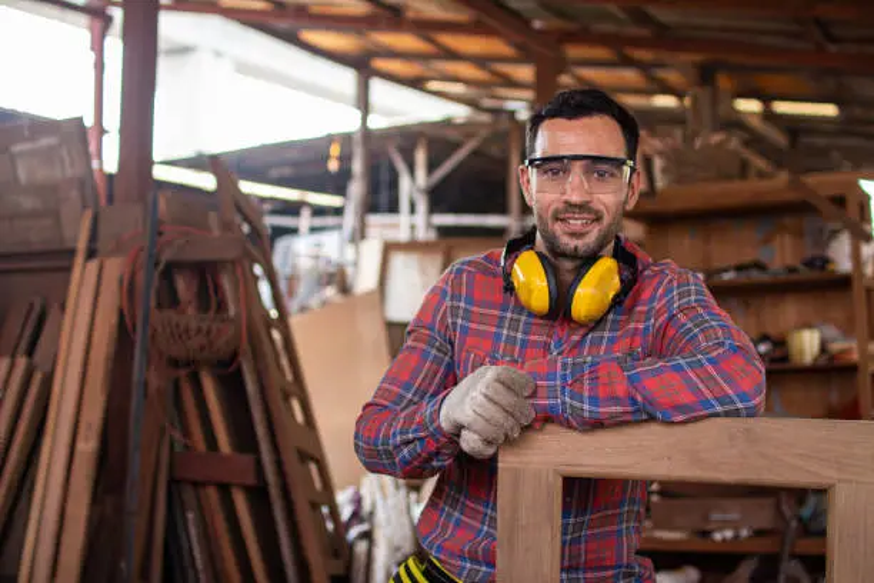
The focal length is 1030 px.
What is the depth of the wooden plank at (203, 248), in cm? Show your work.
Opposite edges: (163, 250), (244, 247)
Physical span ≈ 34.9 cm
Span in pixels = sqrt((244 - 163)^2 + (250 - 247)^2) = 81 px
Distance = focal length * physical span / span in pixels = 1030 * 34.9 / 81 = 443.8 cm
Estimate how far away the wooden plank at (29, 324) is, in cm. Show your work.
Opposite edges: (41, 298), (22, 356)
Physical span ≈ 27.4 cm
Span in pixels = sqrt((41 - 22)^2 + (356 - 298)^2) = 61 px
Distance = focal length * physical span / span in pixels = 1030 * 27.4 / 61 = 462.7 cm
